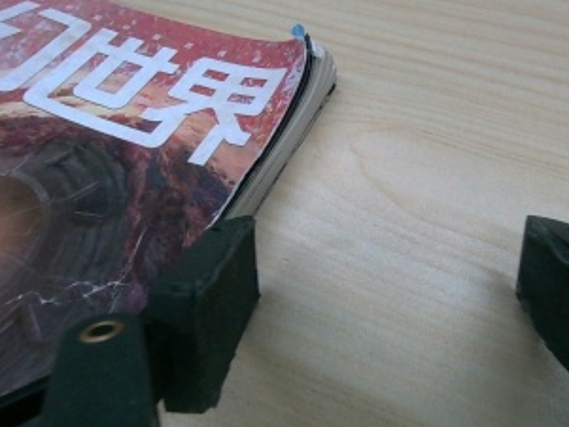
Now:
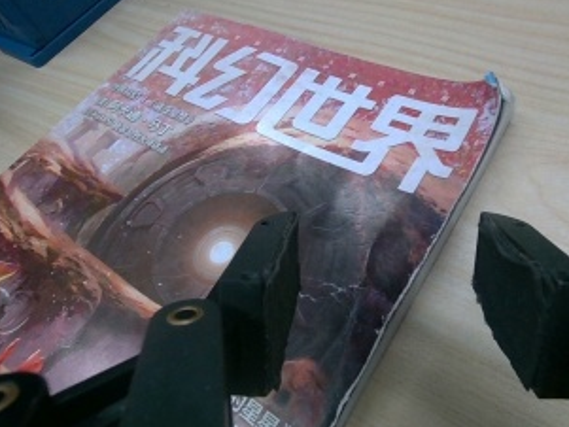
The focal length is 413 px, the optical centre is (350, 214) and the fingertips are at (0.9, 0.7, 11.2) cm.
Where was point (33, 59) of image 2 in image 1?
out of view
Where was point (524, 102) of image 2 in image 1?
[352, 68]
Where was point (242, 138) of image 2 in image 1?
[1, 109]
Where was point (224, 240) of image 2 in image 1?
out of view
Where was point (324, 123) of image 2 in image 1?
[113, 90]
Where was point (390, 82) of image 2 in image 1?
[199, 43]
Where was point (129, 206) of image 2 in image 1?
out of view
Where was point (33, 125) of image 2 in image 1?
out of view
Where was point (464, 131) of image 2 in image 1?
[269, 93]
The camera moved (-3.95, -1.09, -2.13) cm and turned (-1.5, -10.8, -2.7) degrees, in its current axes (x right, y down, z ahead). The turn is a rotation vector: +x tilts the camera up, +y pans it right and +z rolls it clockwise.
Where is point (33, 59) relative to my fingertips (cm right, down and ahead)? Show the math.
Same point in image 1: out of view, so can't triangulate
Estimated depth ≈ 22.7 cm
Right of the camera ≈ -17.7 cm
Down from the camera ≈ -8.7 cm
Offset = (right, down, depth) - fingertips = (-17.7, -8.7, 22.7) - (0.9, 0.7, 11.2) = (-18.6, -9.4, 11.5) cm
If I closed now, would that point be between the fingertips? no
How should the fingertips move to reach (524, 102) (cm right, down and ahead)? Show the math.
Same point in image 1: (352, 68)
Lens distortion: small
Without the rotation = (352, 68) rotated by (1.5, 10.8, 2.7) degrees = (439, 55)
Shift in x = 439 - 524 = -85 px
Pixels from centre = 439 - 350 = 89 px
Depth = (focal length × move right - pixels from centre × move ahead) / shift = (413 × (-3.95) - 89 × (-2.13)) / (-85) = (-1631.35 - (-189.57)) / (-85) = -1441.78 / (-85) = 17.0 cm
Right of the camera = (x - centre x) × depth / focal length = (524 - 350) × 17.0 / 413 = 7.2 cm
Down from the camera = (y - centre y) × depth / focal length = (102 - 214) × 17.0 / 413 = -4.6 cm
Offset = (right, down, depth) - fingertips = (7.2, -4.6, 17.0) - (0.9, 0.7, 11.2) = (6.3, -5.3, 5.8) cm
If I closed now, would that point be between the fingertips? no
